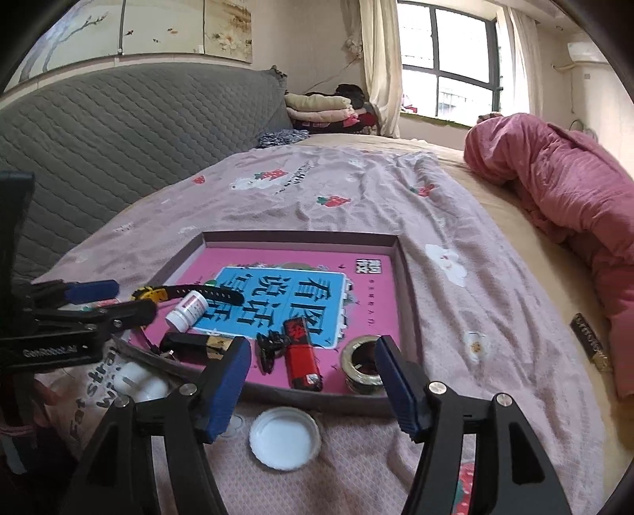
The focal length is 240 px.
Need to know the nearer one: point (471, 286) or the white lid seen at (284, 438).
the white lid seen at (284, 438)

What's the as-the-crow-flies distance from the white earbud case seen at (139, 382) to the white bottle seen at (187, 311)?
about 9.1 cm

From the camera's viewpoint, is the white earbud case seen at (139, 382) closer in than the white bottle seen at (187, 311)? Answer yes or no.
yes

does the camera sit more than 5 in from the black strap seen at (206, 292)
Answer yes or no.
yes

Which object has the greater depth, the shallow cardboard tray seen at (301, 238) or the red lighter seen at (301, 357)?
the shallow cardboard tray

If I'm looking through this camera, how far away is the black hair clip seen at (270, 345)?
about 19.7 cm

